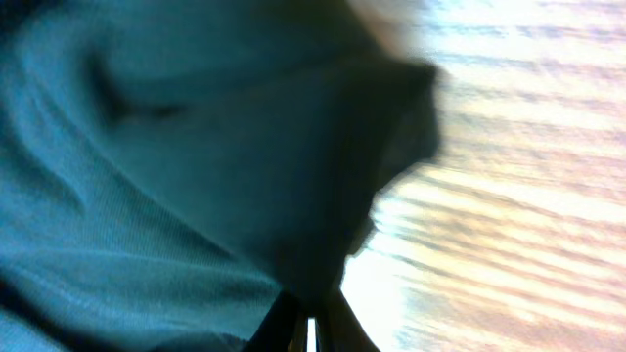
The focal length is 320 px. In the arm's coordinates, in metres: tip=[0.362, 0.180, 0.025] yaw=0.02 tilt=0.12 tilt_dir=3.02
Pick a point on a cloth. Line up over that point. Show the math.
Cloth: at (205, 116)
Spot straight below the gripper: (320, 231)
Gap right in the image: about -0.042 m
Gap up in the image: about 0.043 m
Image right, in the arm's axes = (cos(yaw), sin(yaw)) = (cos(0.02), sin(0.02)) = (1.000, 0.020)
Image up, in the arm's axes = (-sin(yaw), cos(yaw)) = (-0.020, 1.000)
Move = gap right * image right + gap up * image up = -0.042 * (1.000, 0.020) + 0.043 * (-0.020, 1.000) = (-0.043, 0.042) m
Goal = tip + move = (0.362, 0.180) + (-0.043, 0.042) = (0.319, 0.222) m
Distance to move = sqrt((-0.043)^2 + 0.042^2) = 0.060 m
Already lined up (within 0.02 m)? 0.060 >= 0.02, so no
